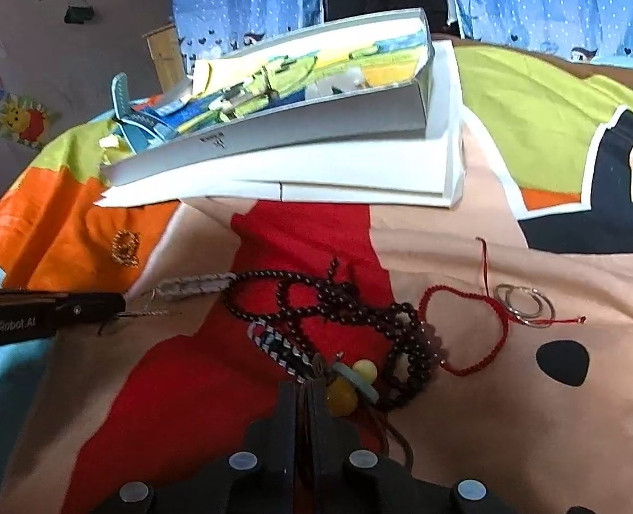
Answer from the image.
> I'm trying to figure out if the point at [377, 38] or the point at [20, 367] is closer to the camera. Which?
point at [20, 367]
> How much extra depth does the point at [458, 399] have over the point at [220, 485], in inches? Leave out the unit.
2.9
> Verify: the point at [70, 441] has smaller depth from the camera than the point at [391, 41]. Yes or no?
Yes.
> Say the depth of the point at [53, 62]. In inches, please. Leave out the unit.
55.3
